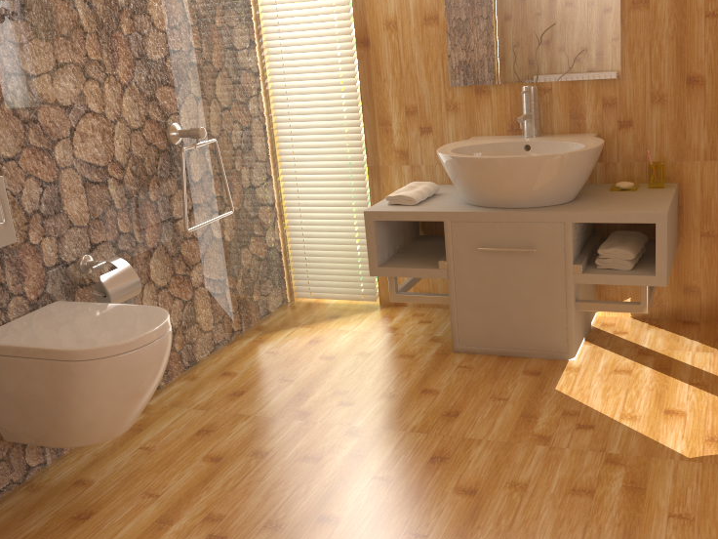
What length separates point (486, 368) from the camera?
10.5ft

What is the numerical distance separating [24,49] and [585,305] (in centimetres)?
206

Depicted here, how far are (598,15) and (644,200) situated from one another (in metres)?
0.75

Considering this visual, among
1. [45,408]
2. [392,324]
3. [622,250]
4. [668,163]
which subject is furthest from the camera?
[392,324]

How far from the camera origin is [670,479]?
7.71 ft

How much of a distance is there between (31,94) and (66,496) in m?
1.21

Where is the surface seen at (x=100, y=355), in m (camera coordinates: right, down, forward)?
(-0.68, 0.23, 2.34)

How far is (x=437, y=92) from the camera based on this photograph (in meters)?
3.63

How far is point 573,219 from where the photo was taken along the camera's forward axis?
305cm

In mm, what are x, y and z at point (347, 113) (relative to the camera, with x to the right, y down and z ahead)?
(-49, -690, 3848)

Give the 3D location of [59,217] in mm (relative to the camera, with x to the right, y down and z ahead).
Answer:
(-946, -165, 2799)

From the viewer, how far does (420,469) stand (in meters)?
2.55

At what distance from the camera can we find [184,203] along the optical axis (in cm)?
321

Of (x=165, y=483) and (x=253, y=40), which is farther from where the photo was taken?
(x=253, y=40)

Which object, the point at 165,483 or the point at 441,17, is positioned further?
the point at 441,17

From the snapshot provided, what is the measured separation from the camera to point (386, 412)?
294 centimetres

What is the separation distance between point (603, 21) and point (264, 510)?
86.0 inches

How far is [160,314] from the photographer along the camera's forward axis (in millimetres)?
2545

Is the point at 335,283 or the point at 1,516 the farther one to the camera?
the point at 335,283

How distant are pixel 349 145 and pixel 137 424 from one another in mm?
1545

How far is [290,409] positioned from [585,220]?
1.24 metres

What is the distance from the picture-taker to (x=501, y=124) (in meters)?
3.56

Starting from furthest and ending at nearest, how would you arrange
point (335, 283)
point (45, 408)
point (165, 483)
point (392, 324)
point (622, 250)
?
point (335, 283) → point (392, 324) → point (622, 250) → point (165, 483) → point (45, 408)
